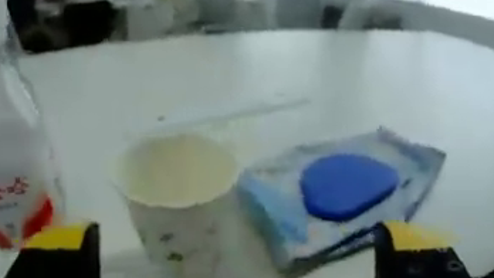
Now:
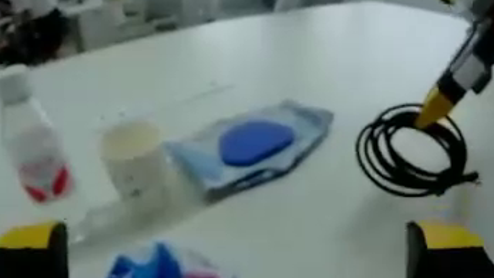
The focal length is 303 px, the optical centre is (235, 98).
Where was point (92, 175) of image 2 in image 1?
[109, 200]
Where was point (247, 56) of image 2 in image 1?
[319, 70]
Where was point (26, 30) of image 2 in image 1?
[70, 15]
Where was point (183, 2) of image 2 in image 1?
[238, 11]
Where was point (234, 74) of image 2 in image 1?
[307, 89]
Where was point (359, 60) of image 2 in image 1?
[443, 91]
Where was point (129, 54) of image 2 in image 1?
[179, 50]
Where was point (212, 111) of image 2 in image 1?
[284, 131]
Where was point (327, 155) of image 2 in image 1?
[439, 211]
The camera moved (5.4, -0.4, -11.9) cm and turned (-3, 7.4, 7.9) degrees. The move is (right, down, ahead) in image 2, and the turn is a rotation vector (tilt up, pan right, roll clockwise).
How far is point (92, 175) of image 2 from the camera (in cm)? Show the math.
In image 1: (109, 200)
Lens distortion: too large to triangulate
Depth by eye ≈ 34.6 cm
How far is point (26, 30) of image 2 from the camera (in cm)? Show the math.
In image 1: (70, 15)
Lens distortion: too large to triangulate
Depth by eye ≈ 197.8 cm
